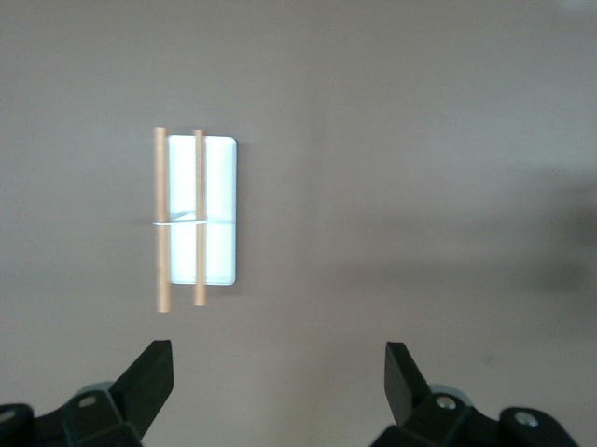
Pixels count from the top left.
| pixel (x=485, y=386) z distance from camera | 63.2 cm. |
| pixel (x=7, y=174) camera distance | 57.4 cm. |
| depth at pixel (x=507, y=268) | 60.7 cm. |
| pixel (x=106, y=70) depth value | 55.7 cm. |
| camera depth of pixel (x=116, y=196) | 58.1 cm. |
| pixel (x=446, y=260) distance from lens | 60.3 cm. |
| depth at pixel (x=265, y=421) | 63.3 cm. |
